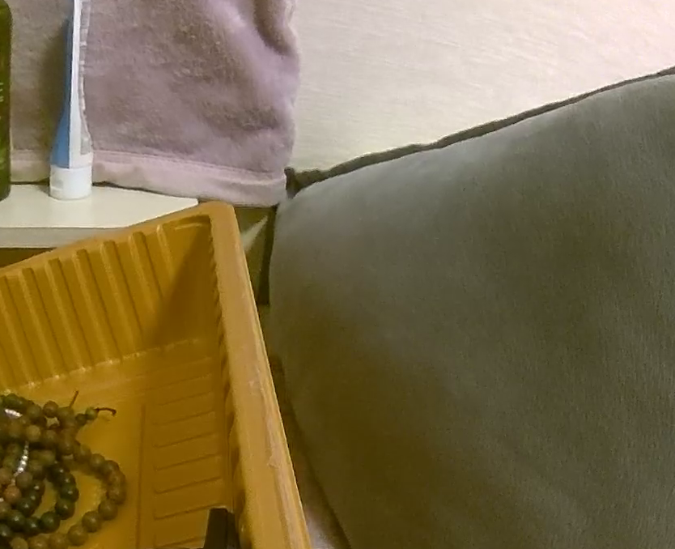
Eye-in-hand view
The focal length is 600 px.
The estimated distance from the whole grey cushion located at (571, 346) to the point at (485, 313) is 4 cm.
The estimated distance from the point at (235, 95) to the point at (27, 478) is 28 cm.
The estimated distance from the point at (231, 165) to the point at (335, 380) is 19 cm.
